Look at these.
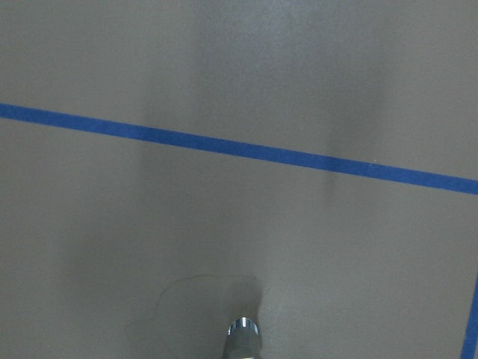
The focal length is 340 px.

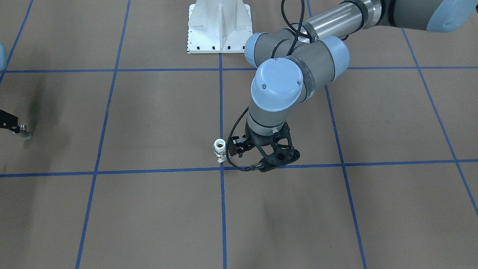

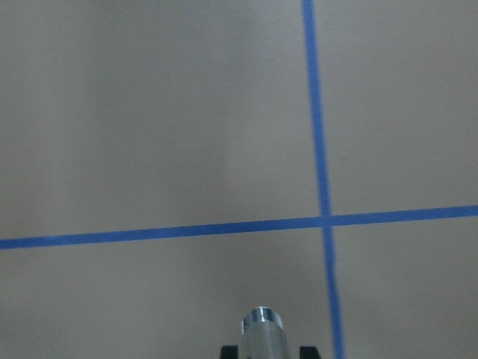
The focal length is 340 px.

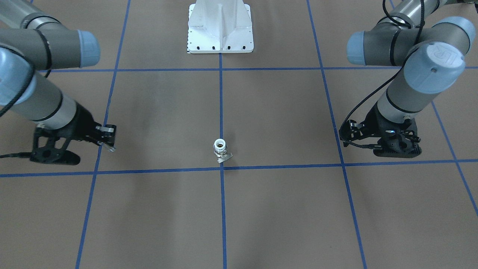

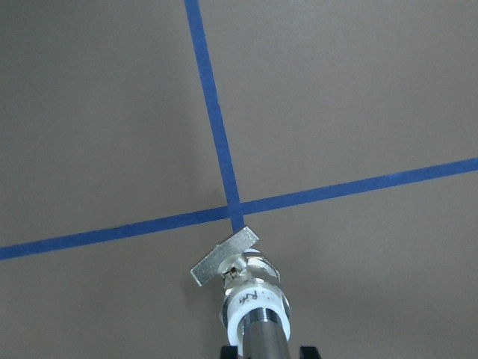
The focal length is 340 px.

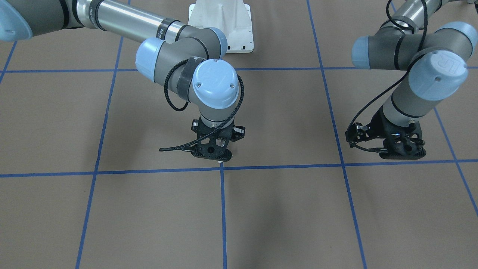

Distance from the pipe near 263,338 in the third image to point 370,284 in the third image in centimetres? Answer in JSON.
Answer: {"estimate_cm": 21.1}
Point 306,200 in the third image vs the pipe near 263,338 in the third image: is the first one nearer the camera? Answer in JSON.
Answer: {"estimate": false}
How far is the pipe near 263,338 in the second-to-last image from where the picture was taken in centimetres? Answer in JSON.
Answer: {"estimate_cm": 16.4}
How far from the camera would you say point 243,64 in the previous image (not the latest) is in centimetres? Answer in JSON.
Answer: {"estimate_cm": 26.1}
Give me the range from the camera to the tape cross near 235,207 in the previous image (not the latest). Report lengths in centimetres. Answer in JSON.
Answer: {"estimate_cm": 27.4}
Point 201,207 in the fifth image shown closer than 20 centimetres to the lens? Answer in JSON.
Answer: {"estimate": false}
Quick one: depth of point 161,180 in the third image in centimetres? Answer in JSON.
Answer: {"estimate_cm": 33.0}
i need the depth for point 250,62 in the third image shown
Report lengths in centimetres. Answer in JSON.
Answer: {"estimate_cm": 31.5}
